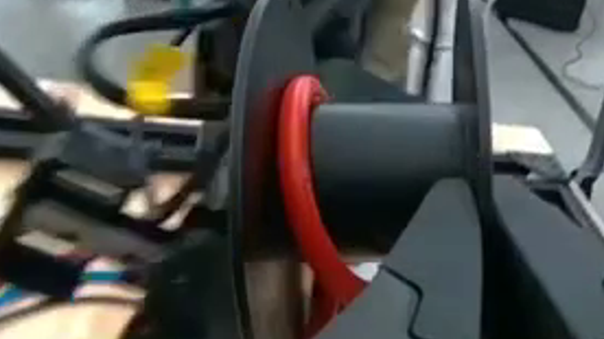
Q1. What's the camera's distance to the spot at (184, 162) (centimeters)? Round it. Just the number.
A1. 75

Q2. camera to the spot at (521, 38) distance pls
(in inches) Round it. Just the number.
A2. 150

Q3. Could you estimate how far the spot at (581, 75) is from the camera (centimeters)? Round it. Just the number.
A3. 340

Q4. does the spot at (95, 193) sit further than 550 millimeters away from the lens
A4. no

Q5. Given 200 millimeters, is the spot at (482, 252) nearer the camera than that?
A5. yes

